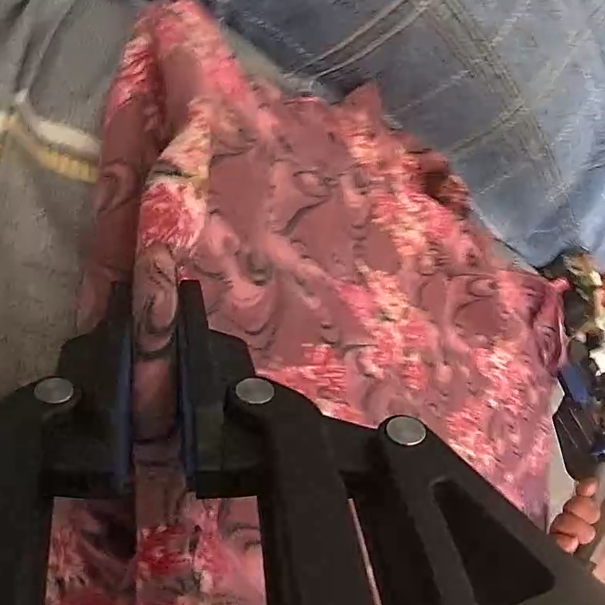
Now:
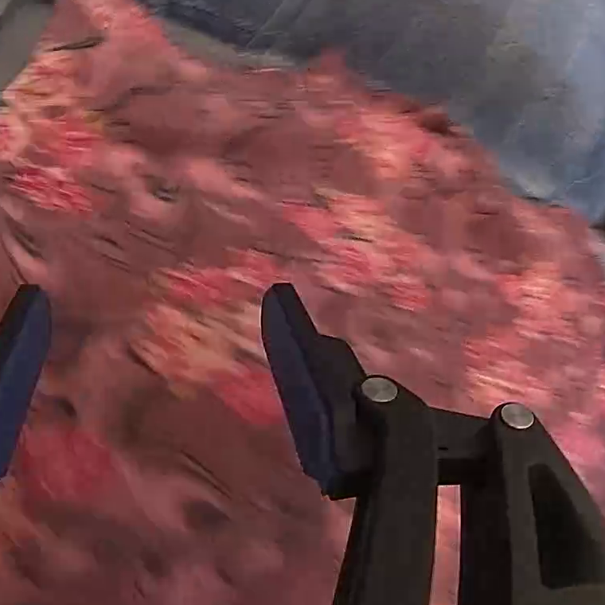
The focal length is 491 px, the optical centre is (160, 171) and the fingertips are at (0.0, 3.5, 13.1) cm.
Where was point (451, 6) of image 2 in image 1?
[484, 73]
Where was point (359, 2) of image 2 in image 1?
[409, 54]
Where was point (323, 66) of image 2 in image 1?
[356, 102]
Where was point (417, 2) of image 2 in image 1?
[457, 64]
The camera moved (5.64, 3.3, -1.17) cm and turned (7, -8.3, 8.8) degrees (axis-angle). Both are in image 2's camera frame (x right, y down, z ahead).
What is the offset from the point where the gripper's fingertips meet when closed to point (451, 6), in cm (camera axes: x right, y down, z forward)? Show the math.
Match in image 1: (484, 73)
Lens distortion: too large to triangulate
Estimated depth ≈ 24.8 cm
Right of the camera ≈ 17.7 cm
Down from the camera ≈ -10.0 cm
Offset = (right, down, depth) - fingertips = (17.7, -10.0, 24.8) - (0.0, 3.5, 13.1) = (17.7, -13.5, 11.7) cm
Between the fingers? no
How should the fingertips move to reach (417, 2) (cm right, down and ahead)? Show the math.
Match in image 1: (457, 64)
Lens distortion: too large to triangulate
Estimated depth ≈ 24.6 cm
Right of the camera ≈ 15.0 cm
Down from the camera ≈ -9.9 cm
Offset = (right, down, depth) - fingertips = (15.0, -9.9, 24.6) - (0.0, 3.5, 13.1) = (15.0, -13.4, 11.5) cm
Between the fingers? no
